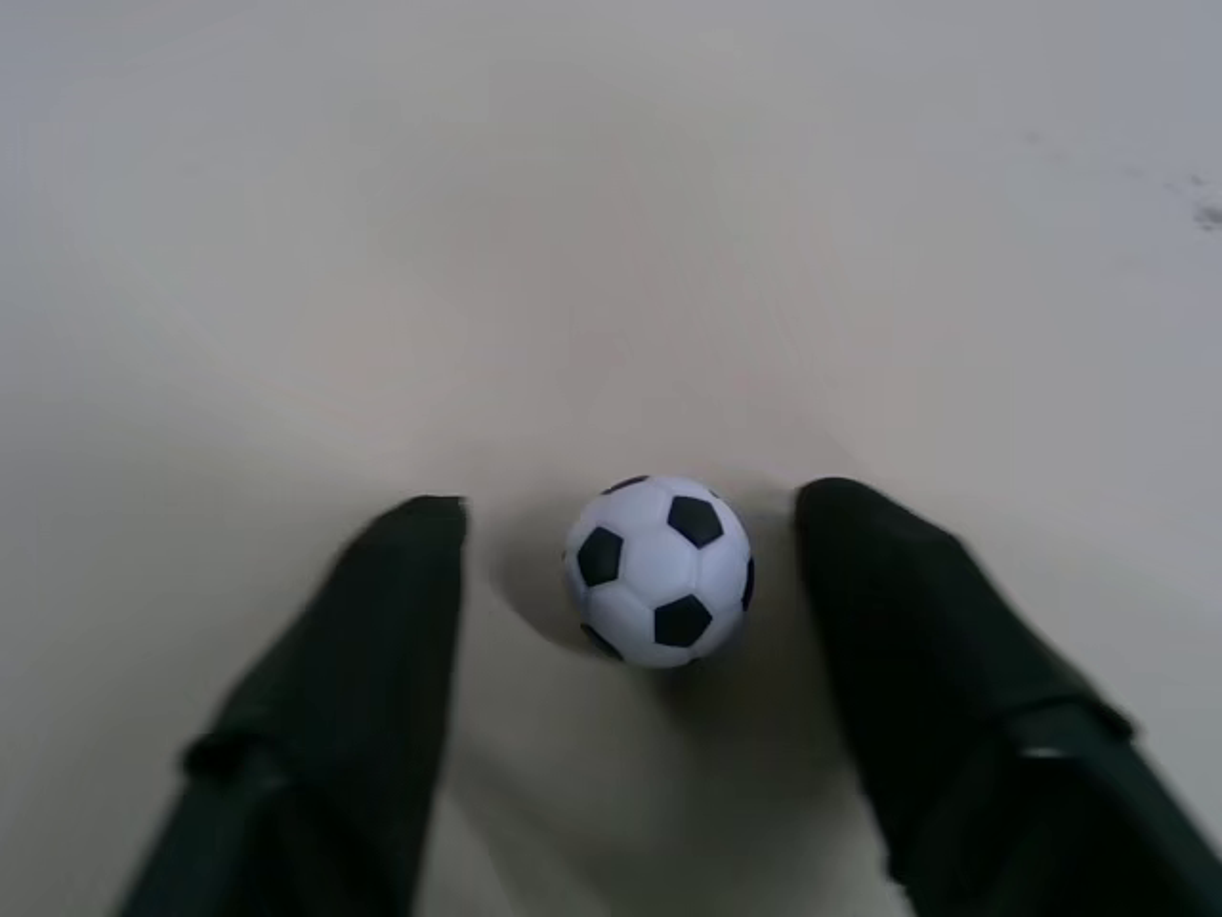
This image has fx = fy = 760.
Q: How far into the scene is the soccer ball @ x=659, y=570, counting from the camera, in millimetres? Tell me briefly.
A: The camera is separated from the soccer ball @ x=659, y=570 by 81 mm.
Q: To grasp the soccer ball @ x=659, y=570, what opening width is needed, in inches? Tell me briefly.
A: The estimated width of the soccer ball @ x=659, y=570 is 0.8 in.
